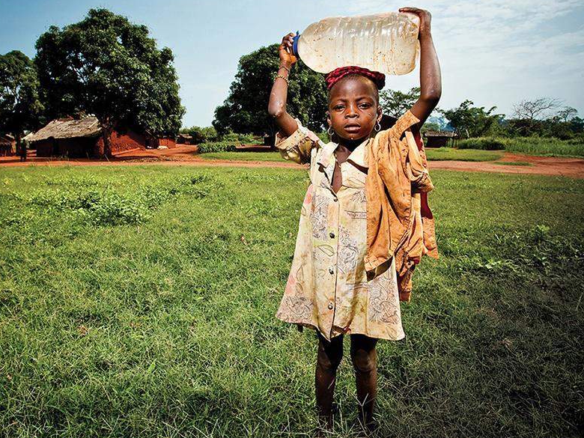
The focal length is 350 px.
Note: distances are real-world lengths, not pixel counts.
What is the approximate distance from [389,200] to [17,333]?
304 cm

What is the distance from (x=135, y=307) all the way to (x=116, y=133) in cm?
3226

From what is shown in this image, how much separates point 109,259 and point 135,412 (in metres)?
2.74

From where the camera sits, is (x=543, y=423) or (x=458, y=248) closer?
(x=543, y=423)

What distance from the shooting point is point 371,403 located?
1920 mm

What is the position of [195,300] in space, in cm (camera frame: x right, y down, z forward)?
(-93, 79, 339)

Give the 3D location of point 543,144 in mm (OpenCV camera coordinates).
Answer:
(21773, -6495, 30515)

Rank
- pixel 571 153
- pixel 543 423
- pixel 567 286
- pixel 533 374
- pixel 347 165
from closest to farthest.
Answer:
1. pixel 347 165
2. pixel 543 423
3. pixel 533 374
4. pixel 567 286
5. pixel 571 153

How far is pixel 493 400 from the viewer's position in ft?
7.28

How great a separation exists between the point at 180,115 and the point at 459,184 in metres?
20.9

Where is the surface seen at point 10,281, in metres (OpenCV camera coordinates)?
(-2.97, 0.65, 3.66)

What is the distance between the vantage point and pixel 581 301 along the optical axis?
3.50 meters

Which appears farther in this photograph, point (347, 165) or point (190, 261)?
point (190, 261)

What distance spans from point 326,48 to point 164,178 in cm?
1084

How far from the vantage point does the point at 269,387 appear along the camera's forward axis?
2272mm

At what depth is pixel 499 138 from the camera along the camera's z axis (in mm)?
35095

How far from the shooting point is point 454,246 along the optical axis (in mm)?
5026

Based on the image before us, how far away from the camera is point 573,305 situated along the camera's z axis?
11.2 ft

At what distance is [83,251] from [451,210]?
6.92 metres

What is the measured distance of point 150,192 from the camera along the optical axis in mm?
8764

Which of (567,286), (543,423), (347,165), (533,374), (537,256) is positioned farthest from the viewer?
(537,256)

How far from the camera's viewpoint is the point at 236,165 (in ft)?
69.1

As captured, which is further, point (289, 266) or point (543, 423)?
point (289, 266)
